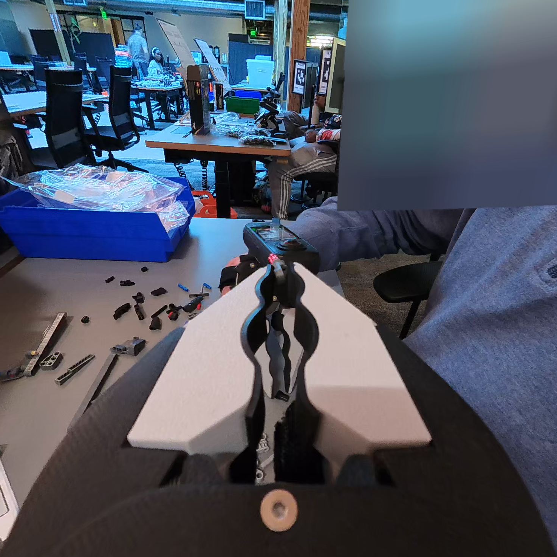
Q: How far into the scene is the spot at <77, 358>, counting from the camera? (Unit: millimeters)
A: 379 mm
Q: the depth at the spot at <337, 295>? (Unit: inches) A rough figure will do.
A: 4 in
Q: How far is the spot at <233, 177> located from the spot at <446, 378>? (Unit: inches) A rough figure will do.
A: 113 in
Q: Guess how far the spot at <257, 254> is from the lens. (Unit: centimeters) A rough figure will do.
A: 29 cm
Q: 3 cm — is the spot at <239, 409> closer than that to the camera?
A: no
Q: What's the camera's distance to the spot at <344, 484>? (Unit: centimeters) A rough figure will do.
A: 5 cm
